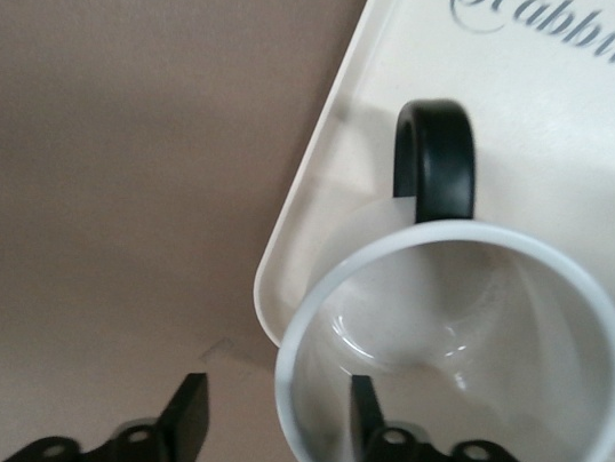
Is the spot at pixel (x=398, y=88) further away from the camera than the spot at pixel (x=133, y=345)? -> no
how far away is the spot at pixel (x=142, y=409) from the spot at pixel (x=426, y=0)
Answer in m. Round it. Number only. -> 0.23
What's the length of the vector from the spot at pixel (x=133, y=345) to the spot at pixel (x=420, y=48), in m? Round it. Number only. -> 0.19
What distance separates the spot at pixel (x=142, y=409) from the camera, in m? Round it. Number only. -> 0.23
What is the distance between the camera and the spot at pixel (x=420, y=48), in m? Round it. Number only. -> 0.18
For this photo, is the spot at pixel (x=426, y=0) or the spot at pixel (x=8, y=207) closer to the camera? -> spot at pixel (x=426, y=0)
